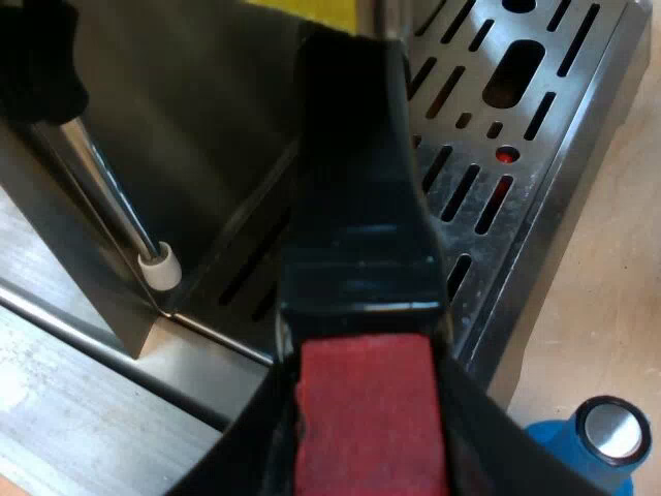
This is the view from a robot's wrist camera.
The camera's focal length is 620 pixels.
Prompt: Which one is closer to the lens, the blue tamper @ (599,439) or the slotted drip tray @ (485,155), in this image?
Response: blue tamper

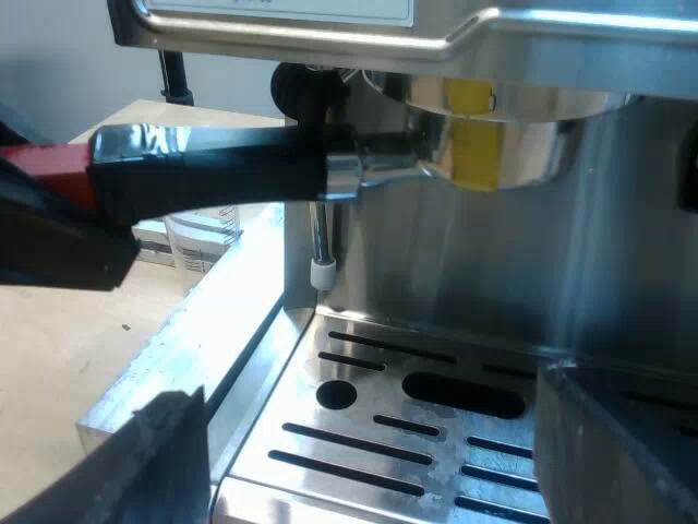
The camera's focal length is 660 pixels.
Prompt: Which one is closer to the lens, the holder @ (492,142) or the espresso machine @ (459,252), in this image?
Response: holder

